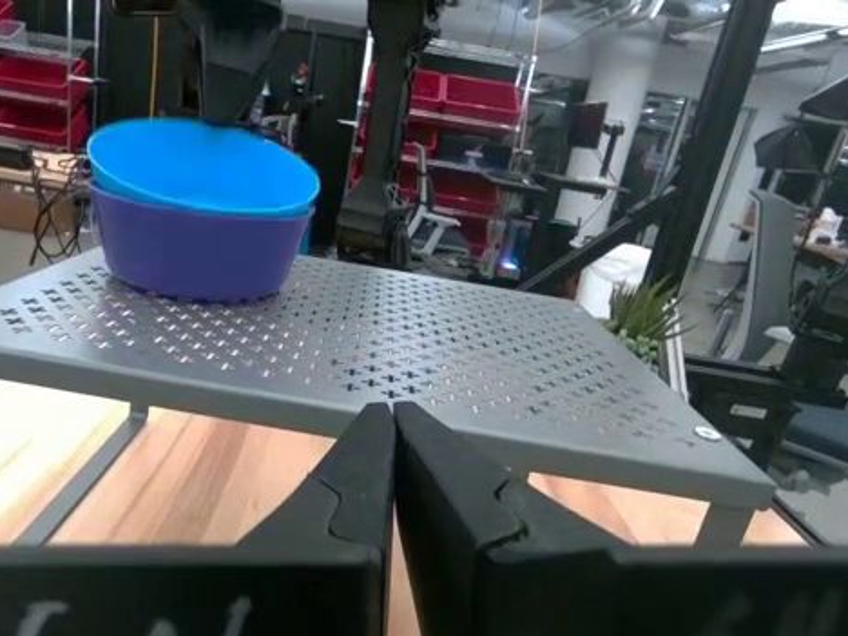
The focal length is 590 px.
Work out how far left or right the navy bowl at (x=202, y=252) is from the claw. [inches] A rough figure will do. left: 3 in
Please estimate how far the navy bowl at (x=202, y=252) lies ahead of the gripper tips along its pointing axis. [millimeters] 162 mm
